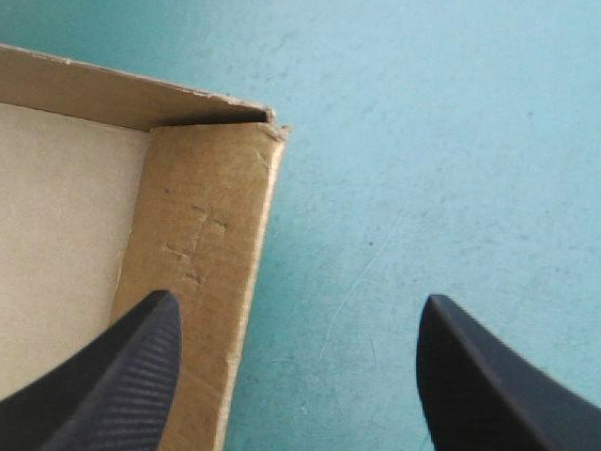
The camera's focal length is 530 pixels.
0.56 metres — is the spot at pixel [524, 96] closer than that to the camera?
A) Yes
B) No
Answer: A
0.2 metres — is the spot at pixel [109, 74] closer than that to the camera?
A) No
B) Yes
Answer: B
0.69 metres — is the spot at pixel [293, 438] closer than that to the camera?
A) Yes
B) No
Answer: A
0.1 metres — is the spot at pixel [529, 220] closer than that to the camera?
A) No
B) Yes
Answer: A
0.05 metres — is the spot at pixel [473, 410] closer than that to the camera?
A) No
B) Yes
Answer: A
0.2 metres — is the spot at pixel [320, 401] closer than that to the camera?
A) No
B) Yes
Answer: A
